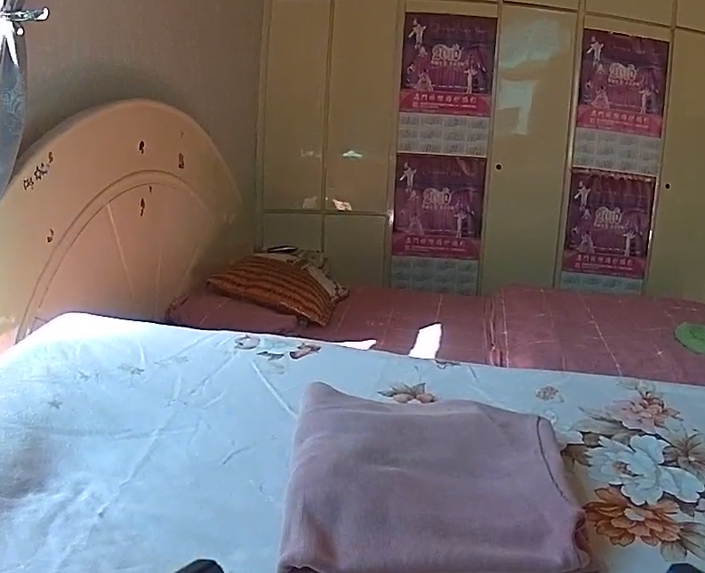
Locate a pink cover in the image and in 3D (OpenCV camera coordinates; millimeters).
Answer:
[551, 327], at (592, 115, 1932)

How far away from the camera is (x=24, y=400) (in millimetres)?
680

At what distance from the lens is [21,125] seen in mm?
1105

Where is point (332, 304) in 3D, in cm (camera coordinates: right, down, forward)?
(-6.8, 5.9, 220.9)

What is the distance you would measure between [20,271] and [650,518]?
1.182 meters

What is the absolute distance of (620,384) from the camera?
0.822 metres

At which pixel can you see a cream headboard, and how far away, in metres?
(108, 226), 1.563 metres

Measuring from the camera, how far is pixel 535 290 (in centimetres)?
236.4

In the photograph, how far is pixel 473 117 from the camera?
2.795 meters

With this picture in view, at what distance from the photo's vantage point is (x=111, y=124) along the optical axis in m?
1.535

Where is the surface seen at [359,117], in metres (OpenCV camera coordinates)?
(0.016, -0.738, 2.842)

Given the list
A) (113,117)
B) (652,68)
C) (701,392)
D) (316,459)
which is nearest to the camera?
(316,459)

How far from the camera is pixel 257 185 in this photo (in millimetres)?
2930

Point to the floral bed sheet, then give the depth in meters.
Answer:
(108, 449), 0.628 meters

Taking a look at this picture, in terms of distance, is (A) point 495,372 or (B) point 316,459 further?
(A) point 495,372

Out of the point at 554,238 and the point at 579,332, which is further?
the point at 554,238

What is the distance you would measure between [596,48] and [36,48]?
224.4 centimetres

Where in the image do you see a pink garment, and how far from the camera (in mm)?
(433, 488), 526 mm

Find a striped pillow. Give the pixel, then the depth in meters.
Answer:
[276, 281], 2.115 meters

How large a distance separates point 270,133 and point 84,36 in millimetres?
1432

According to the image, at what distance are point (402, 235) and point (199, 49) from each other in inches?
48.50

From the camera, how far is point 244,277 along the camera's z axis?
212.9 centimetres
